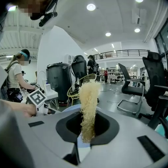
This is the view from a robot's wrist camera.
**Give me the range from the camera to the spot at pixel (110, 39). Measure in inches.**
140.0 in

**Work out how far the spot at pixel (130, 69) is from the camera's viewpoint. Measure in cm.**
398.0 cm

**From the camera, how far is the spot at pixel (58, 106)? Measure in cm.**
66.1 cm

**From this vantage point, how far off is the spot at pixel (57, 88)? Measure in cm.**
111.3 cm

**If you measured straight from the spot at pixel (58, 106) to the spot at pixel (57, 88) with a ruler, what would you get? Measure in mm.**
560 mm

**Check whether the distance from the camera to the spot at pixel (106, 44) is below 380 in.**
Yes

